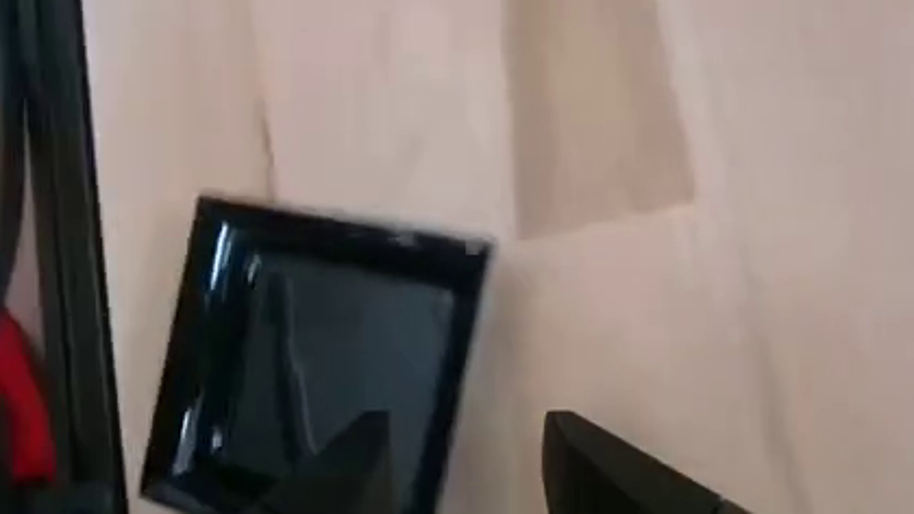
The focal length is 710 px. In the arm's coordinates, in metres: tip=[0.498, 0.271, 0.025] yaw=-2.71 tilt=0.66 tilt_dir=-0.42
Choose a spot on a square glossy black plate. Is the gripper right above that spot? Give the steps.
Square glossy black plate: at (320, 380)
Where the gripper would land: (521, 431)
Error right in the image: about -0.039 m
Error up in the image: about 0.010 m
Image right, in the arm's axes = (cos(yaw), sin(yaw)) = (cos(-2.71), sin(-2.71)) = (-0.908, -0.418)
Image up, in the arm's axes = (-sin(yaw), cos(yaw)) = (0.418, -0.908)
Move = error right * image right + error up * image up = -0.039 * (-0.908, -0.418) + 0.010 * (0.418, -0.908) = (0.040, 0.007) m
New position = tip + move = (0.498, 0.271) + (0.040, 0.007) = (0.538, 0.278) m
Distance to move = sqrt(0.040^2 + 0.007^2) = 0.041 m
Lined up (within 0.02 m)? 0.041 >= 0.02, so no
